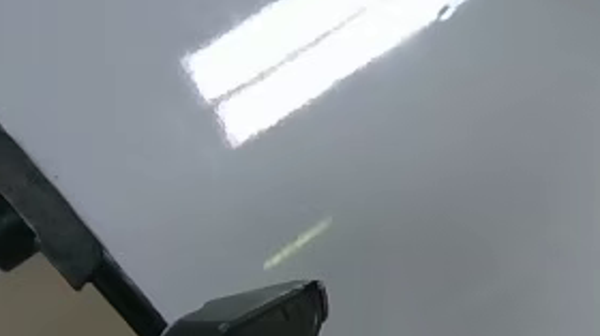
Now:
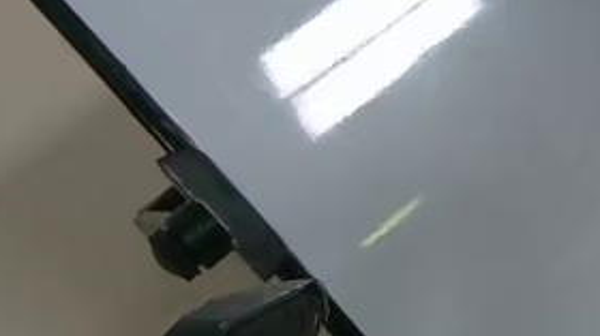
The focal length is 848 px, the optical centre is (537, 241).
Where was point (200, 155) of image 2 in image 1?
[5, 138]
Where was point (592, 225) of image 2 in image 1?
[470, 248]
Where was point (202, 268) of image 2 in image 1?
out of view
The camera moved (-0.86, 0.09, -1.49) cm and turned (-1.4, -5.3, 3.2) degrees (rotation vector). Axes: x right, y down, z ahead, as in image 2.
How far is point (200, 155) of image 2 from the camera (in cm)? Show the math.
Match in image 1: (5, 138)
Lens distortion: too large to triangulate
Estimated depth ≈ 13.8 cm
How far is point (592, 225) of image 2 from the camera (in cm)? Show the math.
Match in image 1: (470, 248)
Lens distortion: small
Corrected for the turn = (470, 248) rotated by (1.4, 5.3, -3.2) degrees = (548, 229)
Disparity in x = 548 - 592 = -44 px
Pixels from centre = 548 - 537 = 11 px
Depth = (focal length × move right - pixels from centre × move ahead) / disparity = (848 × (-0.86) - 11 × (-1.49)) / (-44) = (-729.28 - (-16.39)) / (-44) = -712.89 / (-44) = 16.2 cm
